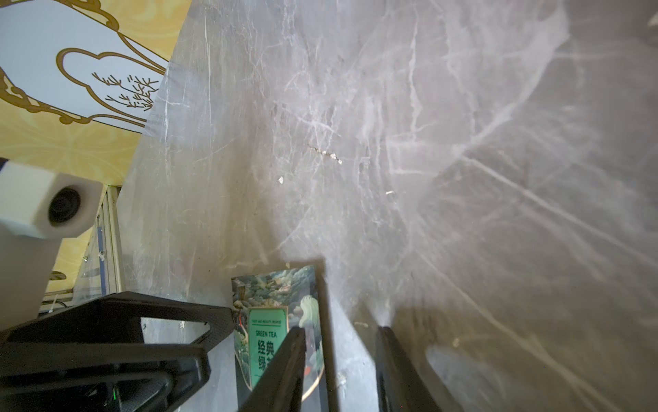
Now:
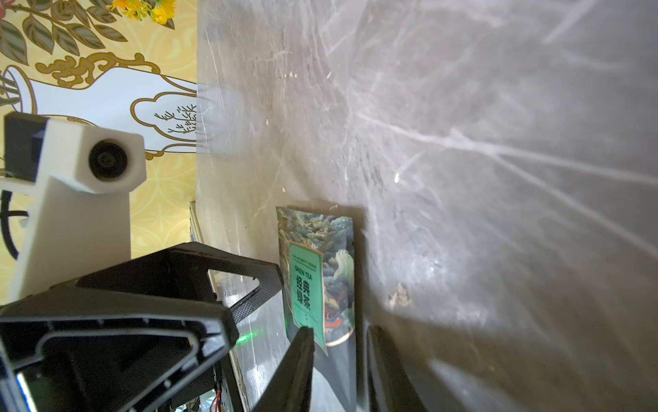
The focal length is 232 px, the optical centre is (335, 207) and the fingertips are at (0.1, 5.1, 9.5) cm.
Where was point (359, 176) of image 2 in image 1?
[406, 314]
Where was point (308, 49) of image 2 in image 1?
[366, 150]
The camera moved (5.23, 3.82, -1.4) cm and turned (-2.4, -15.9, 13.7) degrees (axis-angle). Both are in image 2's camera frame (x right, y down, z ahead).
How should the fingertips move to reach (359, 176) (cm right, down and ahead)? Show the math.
Same point in image 1: (406, 314)
Lens distortion: small
Without the rotation = (406, 314) rotated by (2.4, 15.9, -13.7) degrees = (510, 287)
Shift in x = 510 - 359 = 151 px
Pixels from centre = 510 - 335 = 175 px
Depth = (focal length · move right - pixels from centre · move ahead) / shift = (232 · 5.23 - 175 · (-1.4)) / 151 = (1213.36 - (-245)) / 151 = 1458.36 / 151 = 9.7 cm
Right of the camera = (x - centre x) · depth / focal length = (359 - 335) · 9.7 / 232 = 1.0 cm
Down from the camera = (y - centre y) · depth / focal length = (176 - 207) · 9.7 / 232 = -1.3 cm
From the fingertips = (right, down, depth) - fingertips = (1.0, -1.3, 9.7) - (0.1, 5.1, 9.5) = (0.9, -6.4, 0.2) cm
Between the fingers? no
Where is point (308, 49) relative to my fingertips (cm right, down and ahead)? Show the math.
Same point in image 1: (366, 150)
Lens distortion: small
Without the rotation = (366, 150) rotated by (2.4, 15.9, -13.7) degrees = (419, 121)
Shift in x = 419 - 308 = 111 px
Pixels from centre = 419 - 335 = 84 px
Depth = (focal length · move right - pixels from centre · move ahead) / shift = (232 · 5.23 - 84 · (-1.4)) / 111 = (1213.36 - (-117.6)) / 111 = 1330.96 / 111 = 12.0 cm
Right of the camera ≈ -1.4 cm
Down from the camera ≈ -7.6 cm
From the fingertips = (right, down, depth) - fingertips = (-1.4, -7.6, 12.0) - (0.1, 5.1, 9.5) = (-1.5, -12.7, 2.5) cm
Between the fingers? no
